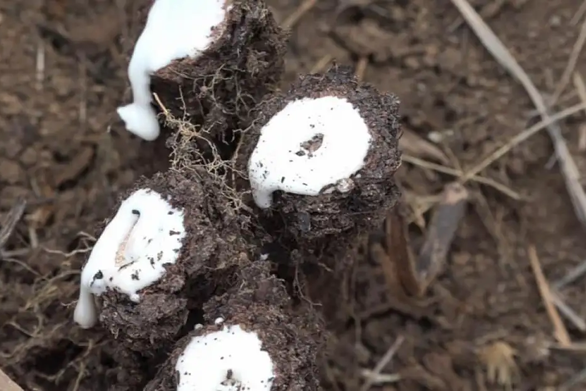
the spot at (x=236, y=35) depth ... 11.9 inches
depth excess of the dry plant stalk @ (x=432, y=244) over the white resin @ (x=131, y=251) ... 3.9 inches
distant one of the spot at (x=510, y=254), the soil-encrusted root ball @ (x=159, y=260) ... the spot at (x=510, y=254)
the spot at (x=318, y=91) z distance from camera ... 11.7 inches
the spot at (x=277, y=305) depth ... 11.5 inches
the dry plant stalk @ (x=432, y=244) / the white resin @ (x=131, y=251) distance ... 5.5 inches
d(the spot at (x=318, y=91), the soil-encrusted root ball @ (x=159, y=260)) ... 2.5 inches
